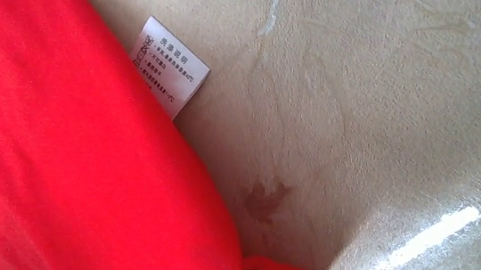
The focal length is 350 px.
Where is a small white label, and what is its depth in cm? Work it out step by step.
Position in the image: (169, 67)
Endpoints: (136, 43), (193, 95)
Span in pixels = sqrt((193 - 136)**2 + (95 - 43)**2) = 77 px
Actual span ~ 3.1 cm
Distance from the camera = focal length * actual span / span in pixels = 350 * 3.1 / 77 = 14.1 cm
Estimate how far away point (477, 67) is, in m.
0.09
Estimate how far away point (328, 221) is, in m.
0.12
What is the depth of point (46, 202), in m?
0.19
